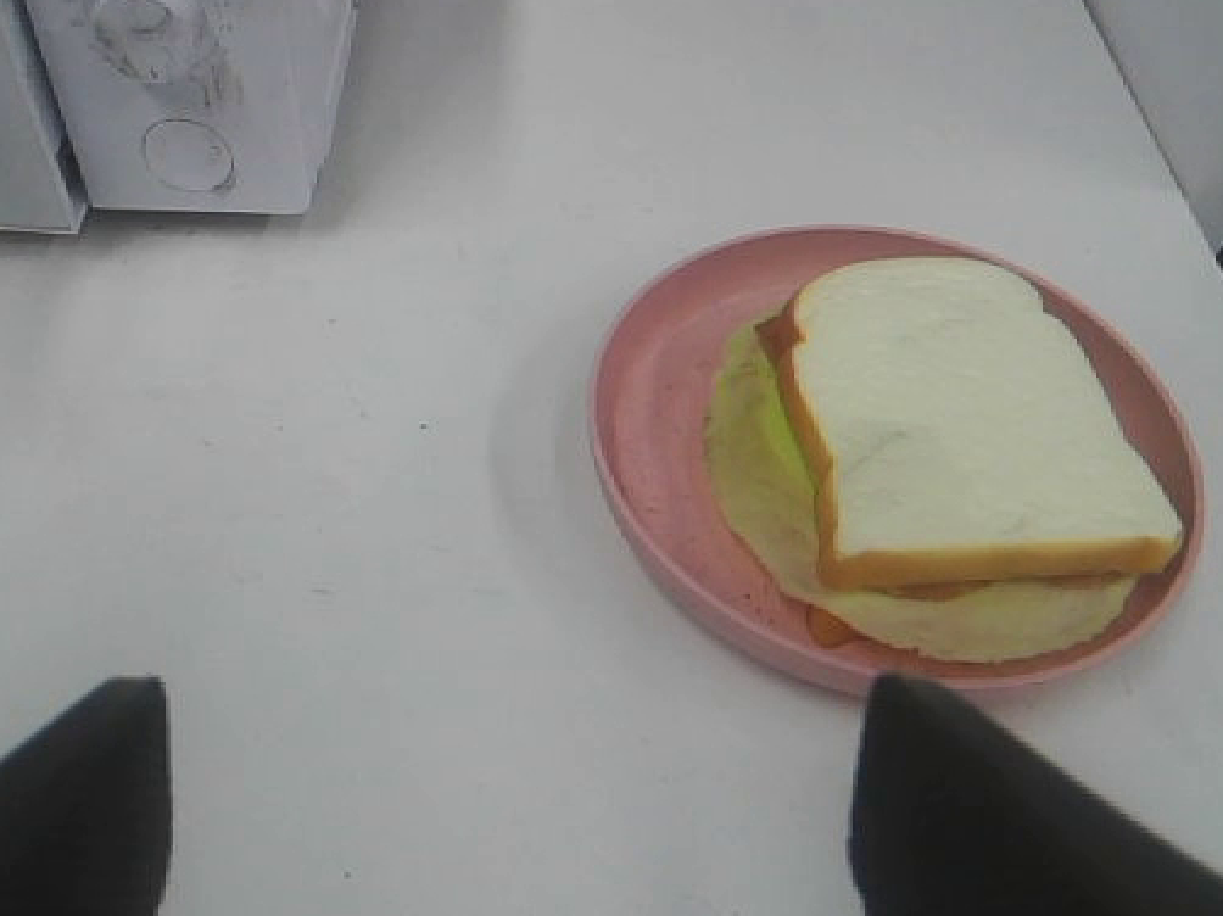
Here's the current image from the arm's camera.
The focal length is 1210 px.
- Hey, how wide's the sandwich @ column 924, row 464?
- 13.0 cm
